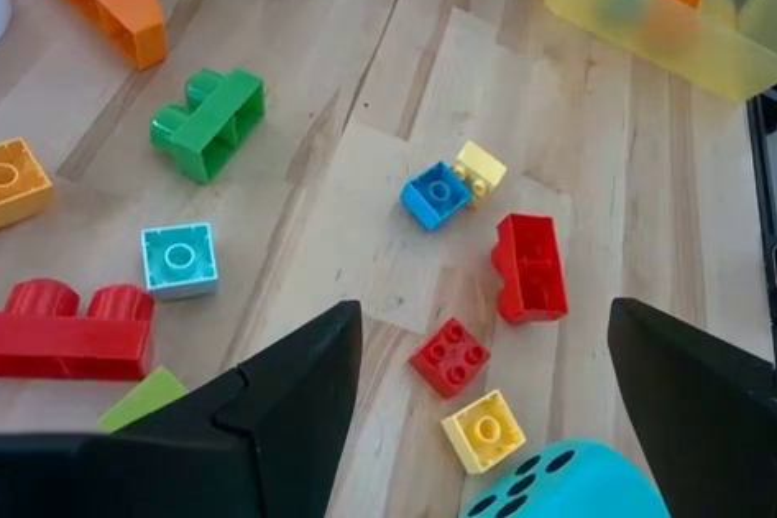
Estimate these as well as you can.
Operator: How far in front of the end effector tip, along its axis, is the green block at column 199, row 132? Reply in plain English.
Robot: The green block at column 199, row 132: 190 mm.
Operator: What is the current distance between the fingertips and the red two-stud plastic block at column 35, row 342? Reply in plain English.
Robot: My estimate: 213 mm.
Operator: Determine whether the blue block at column 181, row 272 is within 500 mm of the end-effector fingertips. Answer yes or no.
Robot: yes
Operator: How far do I need to slide sideways to line up with the green block at column 199, row 132? Reply in plain English.
Robot: That's 143 mm to the left.
Operator: How far above or below the gripper's pointing line is the green block at column 199, row 132 in the wrist camera image? Reply in plain English.
Robot: Moving 6 mm up aligns it.
